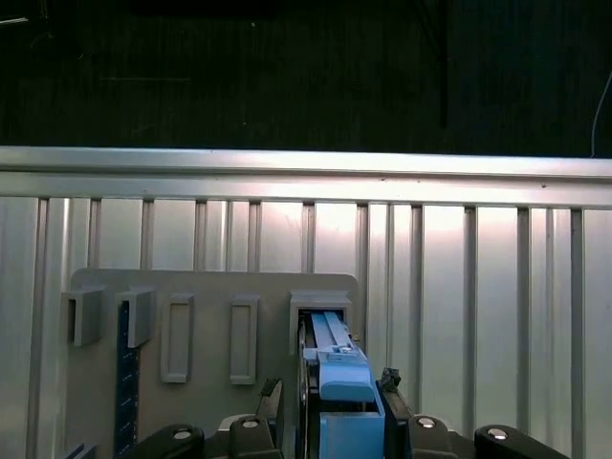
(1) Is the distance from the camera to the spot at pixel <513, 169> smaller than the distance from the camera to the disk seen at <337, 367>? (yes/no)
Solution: No
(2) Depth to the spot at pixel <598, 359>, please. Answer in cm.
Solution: 27 cm
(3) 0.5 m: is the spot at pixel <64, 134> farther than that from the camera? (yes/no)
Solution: Yes
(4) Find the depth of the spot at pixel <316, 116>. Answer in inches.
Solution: 43 in
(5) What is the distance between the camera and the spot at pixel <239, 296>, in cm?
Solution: 26 cm
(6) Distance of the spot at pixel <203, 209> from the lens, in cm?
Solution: 28 cm
